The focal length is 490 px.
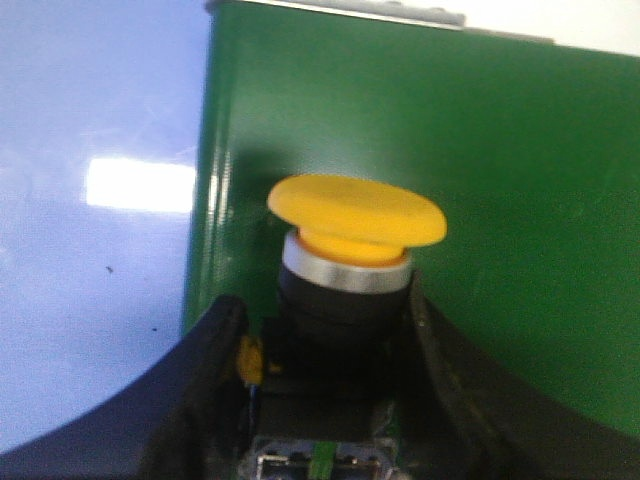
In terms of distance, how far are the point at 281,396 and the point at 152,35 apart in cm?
16.5

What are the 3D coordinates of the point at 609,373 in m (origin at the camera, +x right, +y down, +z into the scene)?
(0.100, 0.054, 0.172)

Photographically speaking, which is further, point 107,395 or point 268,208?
point 107,395

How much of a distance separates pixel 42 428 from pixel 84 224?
0.090m

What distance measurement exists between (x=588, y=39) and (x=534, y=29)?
27 mm

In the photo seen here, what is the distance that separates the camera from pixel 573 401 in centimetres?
17.1

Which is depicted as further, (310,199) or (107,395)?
(107,395)

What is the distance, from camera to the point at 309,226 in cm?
10.8

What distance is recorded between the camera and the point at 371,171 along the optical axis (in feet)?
0.518

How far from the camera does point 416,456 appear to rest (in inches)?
3.91

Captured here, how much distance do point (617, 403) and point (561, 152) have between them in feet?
0.296

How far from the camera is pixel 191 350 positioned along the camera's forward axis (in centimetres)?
9.5

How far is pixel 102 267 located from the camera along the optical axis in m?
0.212

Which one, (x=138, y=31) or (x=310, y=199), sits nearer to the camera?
(x=310, y=199)

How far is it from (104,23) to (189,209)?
8.4 centimetres

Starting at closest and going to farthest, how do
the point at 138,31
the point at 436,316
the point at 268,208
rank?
1. the point at 436,316
2. the point at 268,208
3. the point at 138,31

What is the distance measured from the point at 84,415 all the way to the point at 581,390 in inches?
6.35

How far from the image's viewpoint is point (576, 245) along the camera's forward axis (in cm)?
16.8

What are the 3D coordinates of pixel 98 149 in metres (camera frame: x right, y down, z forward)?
(-0.094, -0.029, 0.209)

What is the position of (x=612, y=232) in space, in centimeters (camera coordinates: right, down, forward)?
(10.0, 0.5, 16.9)

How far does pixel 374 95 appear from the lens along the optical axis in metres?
0.156

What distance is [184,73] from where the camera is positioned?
0.211 m

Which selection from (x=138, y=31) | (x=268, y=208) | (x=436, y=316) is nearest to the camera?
(x=436, y=316)
